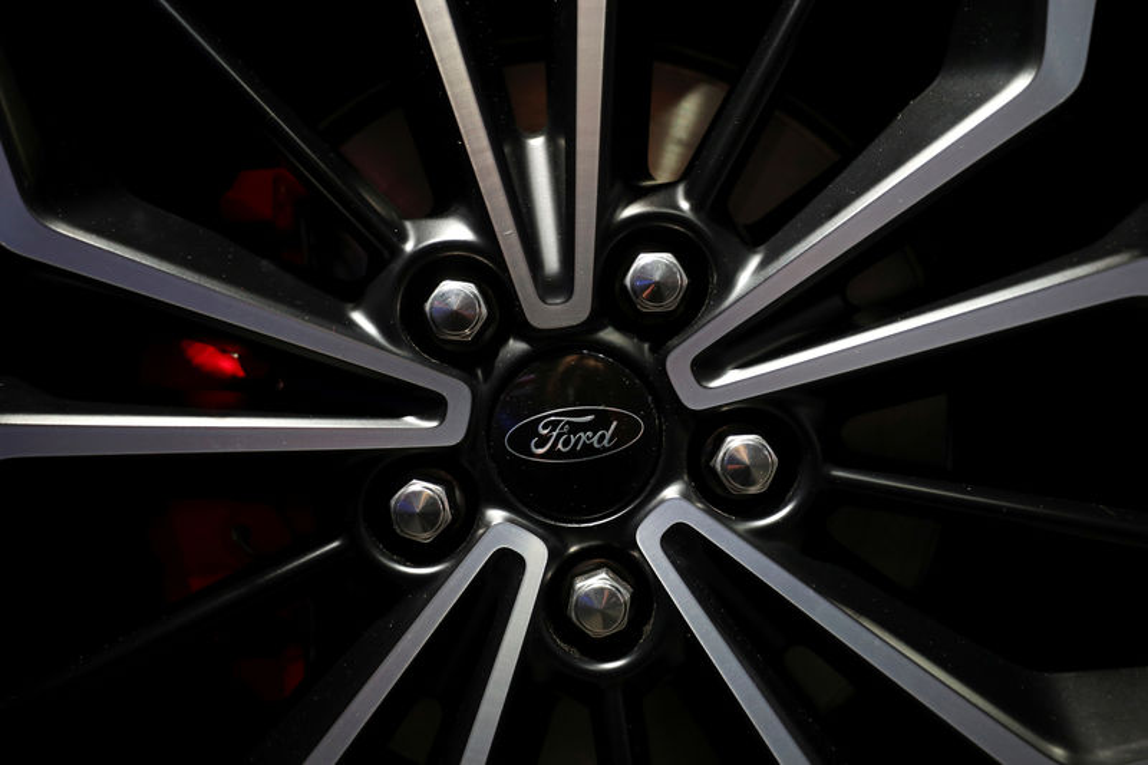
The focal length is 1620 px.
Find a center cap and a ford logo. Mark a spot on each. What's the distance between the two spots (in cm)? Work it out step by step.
Center cap: at (574, 437), depth: about 51.3 cm
Ford logo: at (574, 434), depth: about 51.3 cm
Gap in the image plane: about 0.1 cm
Depth gap = 51.3 - 51.3 = 0.0 cm
Straight-line distance = sqrt(gap in the image plane^2 + depth gap^2) = sqrt(0.1^2 + 0.0^2) = 0.1 cm
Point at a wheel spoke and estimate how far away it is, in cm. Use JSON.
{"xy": [828, 620], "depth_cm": 49.2}
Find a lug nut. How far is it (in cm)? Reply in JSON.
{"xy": [600, 602], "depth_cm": 51.2}
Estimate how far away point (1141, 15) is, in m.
0.484
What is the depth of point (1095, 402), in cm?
54.2
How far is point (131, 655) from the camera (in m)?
0.503
